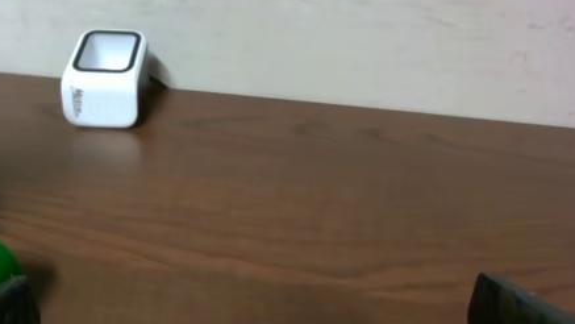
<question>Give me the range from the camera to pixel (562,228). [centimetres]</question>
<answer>40.9</answer>
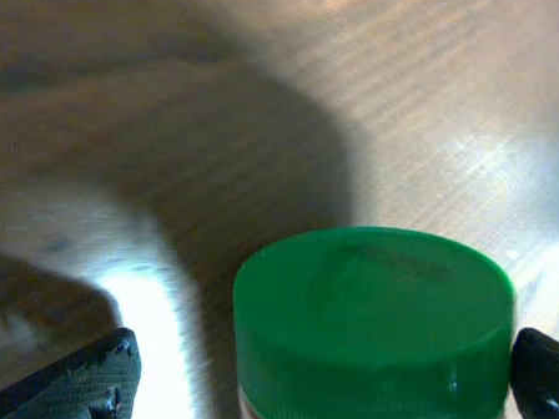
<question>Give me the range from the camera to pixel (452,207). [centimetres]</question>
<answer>16.8</answer>
